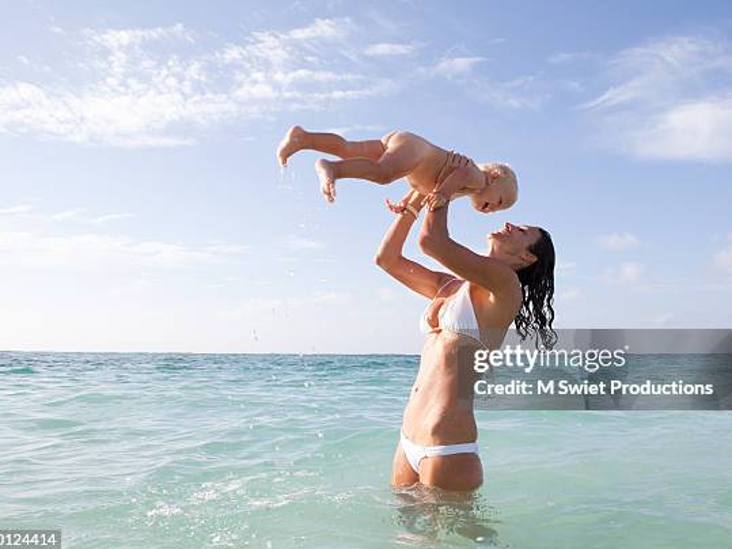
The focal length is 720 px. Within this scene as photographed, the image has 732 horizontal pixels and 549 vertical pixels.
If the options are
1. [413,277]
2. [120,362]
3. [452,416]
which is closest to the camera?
[452,416]

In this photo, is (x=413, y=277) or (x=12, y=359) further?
(x=12, y=359)

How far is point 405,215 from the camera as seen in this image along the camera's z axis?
14.0 ft

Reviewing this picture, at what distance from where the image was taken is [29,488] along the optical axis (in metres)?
5.26

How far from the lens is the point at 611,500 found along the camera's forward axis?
5090 mm

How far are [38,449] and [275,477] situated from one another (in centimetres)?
257

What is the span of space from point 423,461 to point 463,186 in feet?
4.65

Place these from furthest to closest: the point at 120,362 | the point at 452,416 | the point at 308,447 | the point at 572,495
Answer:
the point at 120,362, the point at 308,447, the point at 572,495, the point at 452,416

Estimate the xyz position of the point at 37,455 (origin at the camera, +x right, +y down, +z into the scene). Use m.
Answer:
(-2.91, 1.61, 6.49)

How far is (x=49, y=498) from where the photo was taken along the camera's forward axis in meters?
4.96

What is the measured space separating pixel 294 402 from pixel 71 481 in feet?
20.1

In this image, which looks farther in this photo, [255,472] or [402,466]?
[255,472]

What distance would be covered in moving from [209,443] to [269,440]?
0.65 metres

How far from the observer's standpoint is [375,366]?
3029 cm

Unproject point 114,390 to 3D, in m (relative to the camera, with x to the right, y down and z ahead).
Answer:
(-4.36, 2.02, 12.69)

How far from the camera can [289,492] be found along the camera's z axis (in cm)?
519

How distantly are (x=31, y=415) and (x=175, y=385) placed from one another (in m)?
5.95

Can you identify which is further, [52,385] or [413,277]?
[52,385]

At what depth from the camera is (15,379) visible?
1702 centimetres

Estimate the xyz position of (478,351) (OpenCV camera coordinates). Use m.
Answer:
(0.57, 0.39, 3.65)

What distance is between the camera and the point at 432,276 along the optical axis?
14.3 feet

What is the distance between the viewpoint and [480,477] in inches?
144

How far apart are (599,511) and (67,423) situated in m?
6.38
